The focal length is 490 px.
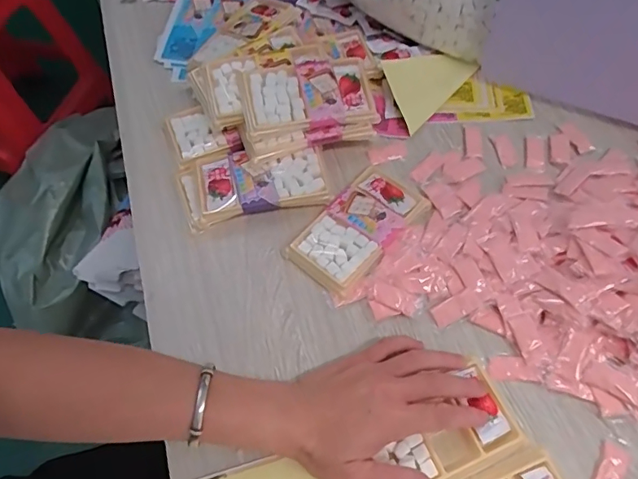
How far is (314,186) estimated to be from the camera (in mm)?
500

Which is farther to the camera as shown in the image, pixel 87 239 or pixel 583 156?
pixel 87 239

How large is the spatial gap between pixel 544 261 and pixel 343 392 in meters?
0.22

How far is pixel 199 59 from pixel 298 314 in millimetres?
336

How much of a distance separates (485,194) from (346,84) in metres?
0.19

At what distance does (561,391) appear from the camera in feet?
1.34

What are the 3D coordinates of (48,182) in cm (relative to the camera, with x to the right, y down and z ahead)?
(-56.1, -11.7, 102.5)

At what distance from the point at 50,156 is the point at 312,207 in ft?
2.71

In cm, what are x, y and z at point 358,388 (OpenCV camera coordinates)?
(3.0, 11.2, 37.2)

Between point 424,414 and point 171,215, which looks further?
point 171,215

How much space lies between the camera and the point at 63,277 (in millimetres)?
1004

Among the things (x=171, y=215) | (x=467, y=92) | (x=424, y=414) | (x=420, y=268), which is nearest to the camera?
(x=424, y=414)

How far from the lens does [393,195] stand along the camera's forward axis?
0.50m

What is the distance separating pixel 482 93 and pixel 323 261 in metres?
0.30

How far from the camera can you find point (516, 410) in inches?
15.98

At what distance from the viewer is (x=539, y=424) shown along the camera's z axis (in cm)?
40.1

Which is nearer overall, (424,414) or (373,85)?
(424,414)

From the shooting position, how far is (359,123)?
527 millimetres

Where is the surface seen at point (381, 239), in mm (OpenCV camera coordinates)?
(59, 0, 472)

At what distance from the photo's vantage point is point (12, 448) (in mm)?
458

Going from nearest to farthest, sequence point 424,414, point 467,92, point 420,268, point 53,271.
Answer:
point 424,414
point 420,268
point 467,92
point 53,271

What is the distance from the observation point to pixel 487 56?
589 mm

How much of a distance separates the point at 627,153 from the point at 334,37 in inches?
14.24
